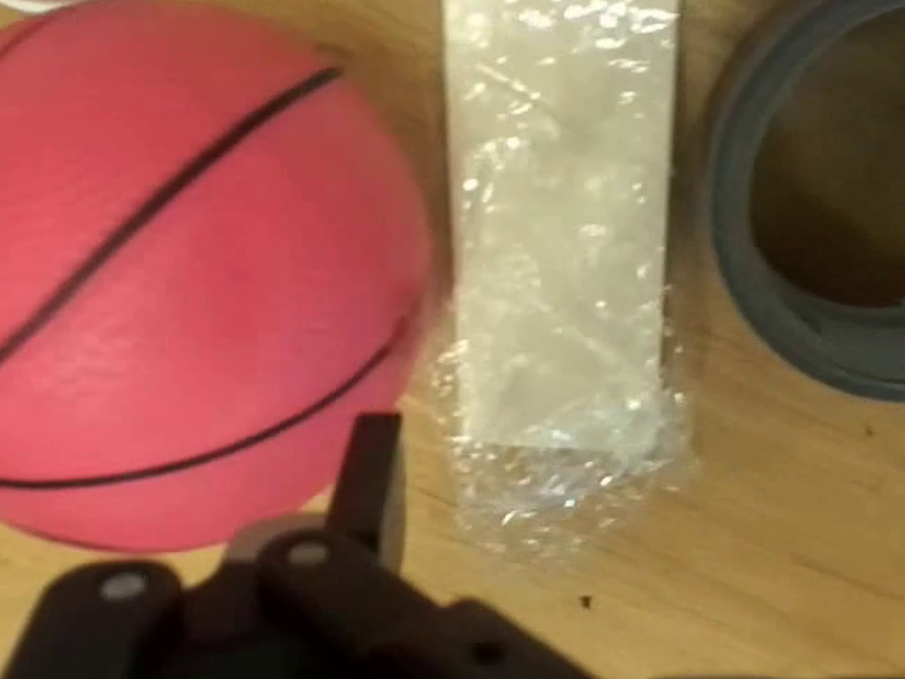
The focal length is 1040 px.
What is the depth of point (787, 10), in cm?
22.6
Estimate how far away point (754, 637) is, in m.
0.303
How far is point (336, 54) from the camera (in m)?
0.267
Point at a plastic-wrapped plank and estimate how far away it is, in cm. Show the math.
Location: (561, 134)
Edges: (448, 166), (669, 166)
Span in pixels = 669 − 448 = 221 px
True span ≈ 5.5 cm
Depth = focal length × true span ÷ span in pixels = 1040 × 5.5 ÷ 221 = 25.9 cm
